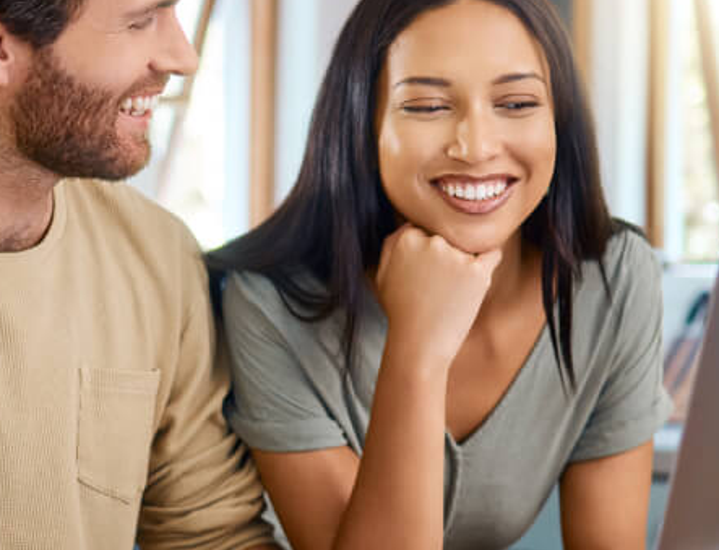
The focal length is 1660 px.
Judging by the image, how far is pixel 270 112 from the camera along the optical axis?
15.7 feet

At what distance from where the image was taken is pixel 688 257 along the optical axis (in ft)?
15.1

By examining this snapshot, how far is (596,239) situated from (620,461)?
9.6 inches

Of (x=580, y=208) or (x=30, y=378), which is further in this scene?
(x=580, y=208)

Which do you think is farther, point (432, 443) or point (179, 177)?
point (179, 177)

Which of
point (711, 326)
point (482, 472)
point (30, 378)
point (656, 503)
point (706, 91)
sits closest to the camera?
point (711, 326)

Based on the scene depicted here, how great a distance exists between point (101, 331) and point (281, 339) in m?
0.21

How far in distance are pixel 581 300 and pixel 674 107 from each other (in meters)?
2.93

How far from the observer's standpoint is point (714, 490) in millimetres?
996

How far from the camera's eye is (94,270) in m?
1.62

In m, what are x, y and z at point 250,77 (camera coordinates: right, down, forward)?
(-0.32, -0.57, 4.80)

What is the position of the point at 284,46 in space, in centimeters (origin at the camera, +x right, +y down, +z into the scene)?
(-21, -65, 475)

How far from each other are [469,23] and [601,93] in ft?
9.45

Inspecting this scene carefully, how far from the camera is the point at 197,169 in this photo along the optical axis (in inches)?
187

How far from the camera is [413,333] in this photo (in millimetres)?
1676

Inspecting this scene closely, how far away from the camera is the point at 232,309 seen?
1.74 m

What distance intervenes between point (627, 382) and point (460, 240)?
24 cm

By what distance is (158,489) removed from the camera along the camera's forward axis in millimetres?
1675

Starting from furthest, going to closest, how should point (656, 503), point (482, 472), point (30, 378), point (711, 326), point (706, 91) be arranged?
point (706, 91) → point (656, 503) → point (482, 472) → point (30, 378) → point (711, 326)

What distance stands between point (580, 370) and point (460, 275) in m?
0.20

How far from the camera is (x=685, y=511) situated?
97 cm

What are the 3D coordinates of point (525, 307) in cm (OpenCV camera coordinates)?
(18, 4, 184)
